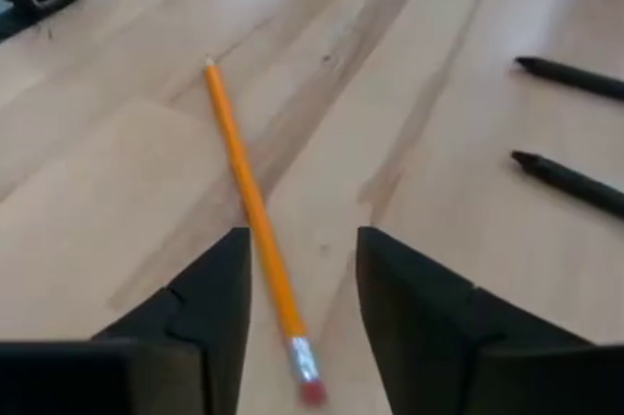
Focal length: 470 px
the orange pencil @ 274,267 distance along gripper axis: 6.1 centimeters.
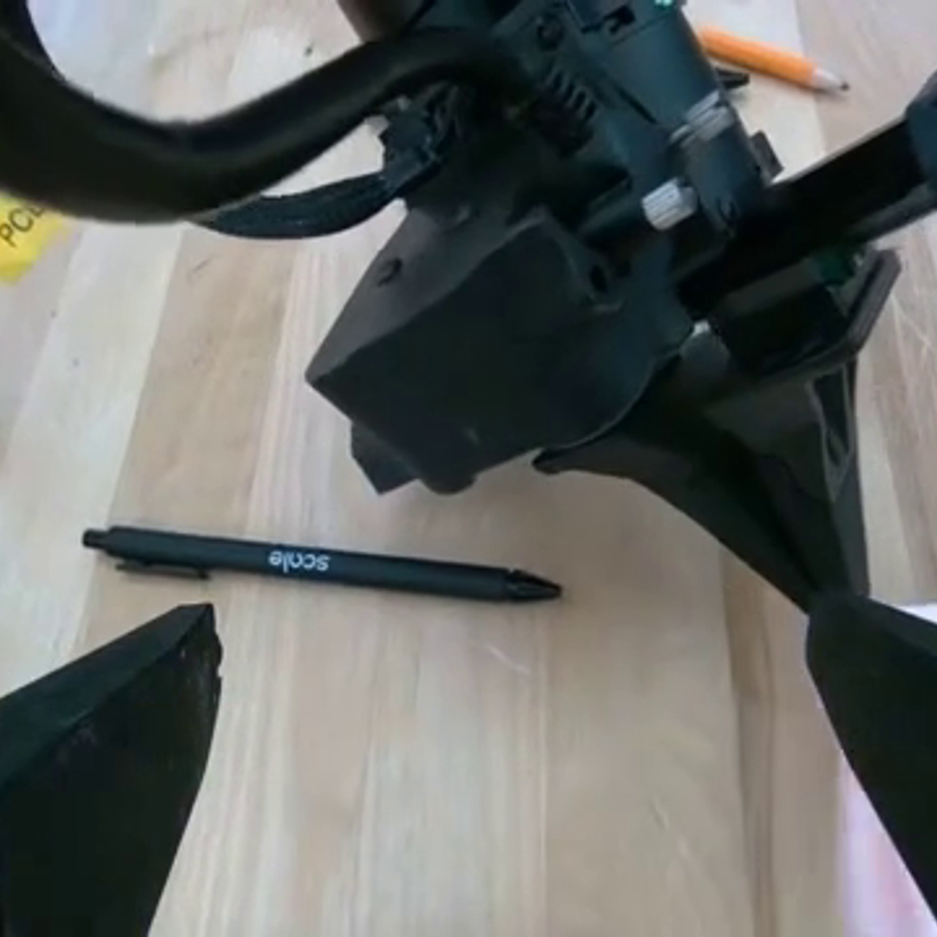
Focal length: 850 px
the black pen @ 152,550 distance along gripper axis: 13.5 centimeters.
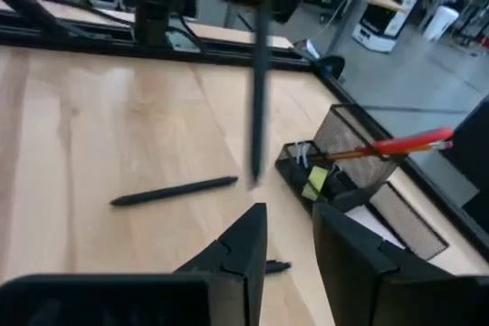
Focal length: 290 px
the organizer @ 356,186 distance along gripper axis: 24.9 centimeters.
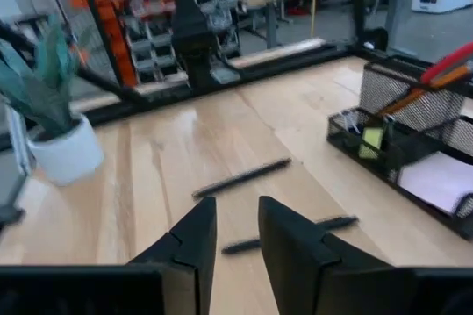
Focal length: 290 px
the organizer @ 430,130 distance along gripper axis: 21.8 centimeters.
